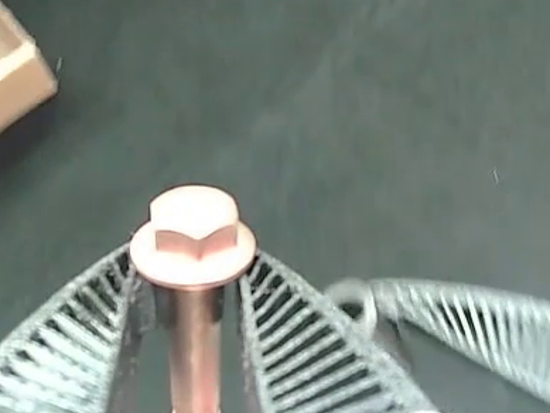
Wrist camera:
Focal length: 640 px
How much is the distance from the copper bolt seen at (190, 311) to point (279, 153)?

181 mm.

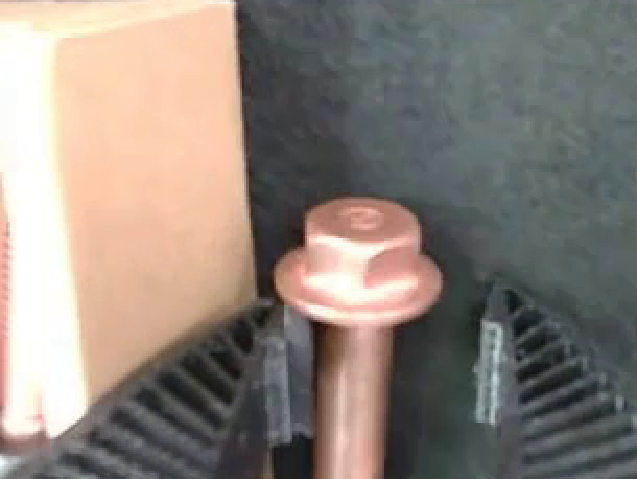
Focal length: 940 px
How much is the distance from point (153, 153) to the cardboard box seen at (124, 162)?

6 mm.

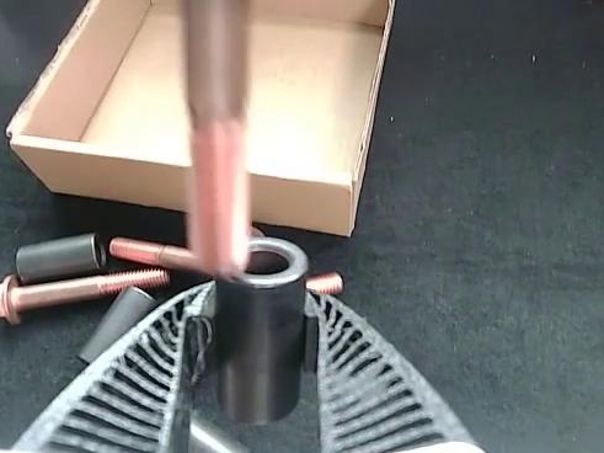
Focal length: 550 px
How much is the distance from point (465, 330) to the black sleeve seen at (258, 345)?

135 mm.

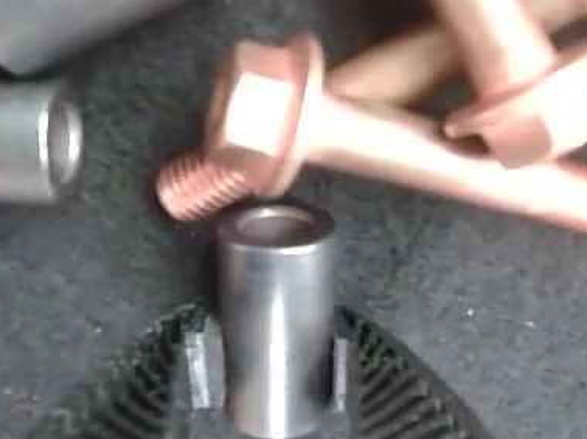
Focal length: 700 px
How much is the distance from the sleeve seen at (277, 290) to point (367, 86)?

33 mm.

